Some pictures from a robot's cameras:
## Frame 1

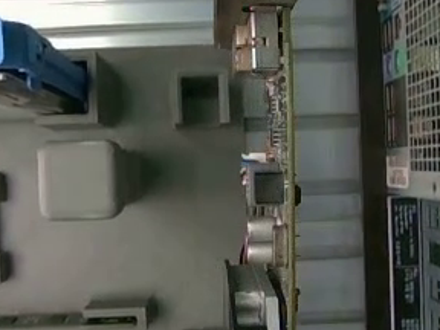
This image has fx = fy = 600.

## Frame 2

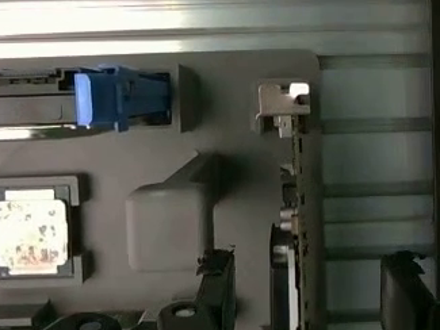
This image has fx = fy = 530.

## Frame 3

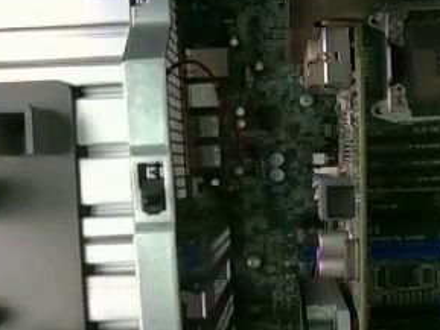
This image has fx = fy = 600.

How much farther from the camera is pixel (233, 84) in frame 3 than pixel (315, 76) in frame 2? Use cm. 6.5 cm
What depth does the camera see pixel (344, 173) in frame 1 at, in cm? approximately 36.4 cm
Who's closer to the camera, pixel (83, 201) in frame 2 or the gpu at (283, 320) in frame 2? the gpu at (283, 320) in frame 2
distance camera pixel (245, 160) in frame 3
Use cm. approximately 38.0 cm
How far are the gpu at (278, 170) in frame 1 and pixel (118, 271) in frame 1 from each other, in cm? approximately 23.0 cm
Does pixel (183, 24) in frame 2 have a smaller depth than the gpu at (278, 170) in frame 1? no
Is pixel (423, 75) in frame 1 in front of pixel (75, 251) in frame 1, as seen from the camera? yes
